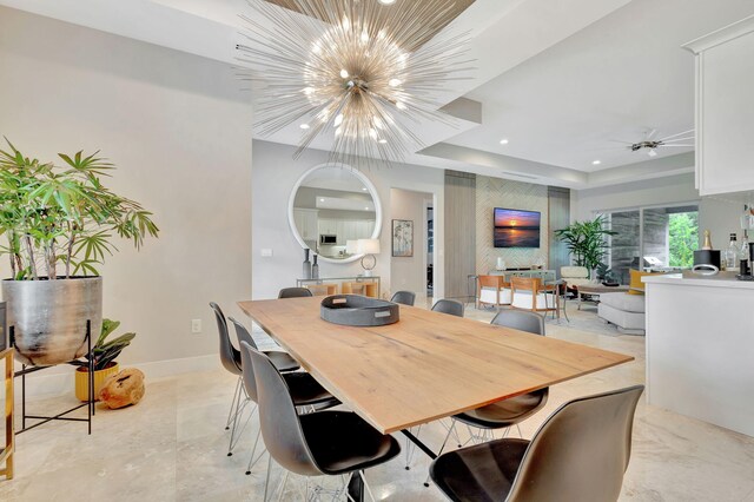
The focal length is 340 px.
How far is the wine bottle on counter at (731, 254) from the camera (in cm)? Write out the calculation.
Edge pixels: (735, 232), (729, 270)
Physical size ~ 31.1 cm
Size in the image = sqrt((735 - 729)**2 + (270 - 232)**2) = 38 px
Depth = focal length * physical size / size in the image = 340 * 31.1 / 38 = 278.3 cm
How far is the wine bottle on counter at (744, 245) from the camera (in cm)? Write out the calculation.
Edge pixels: (747, 229), (744, 259)
Physical size ~ 19.6 cm
Size in the image = sqrt((747 - 744)**2 + (259 - 229)**2) = 30 px
Depth = focal length * physical size / size in the image = 340 * 19.6 / 30 = 222.1 cm
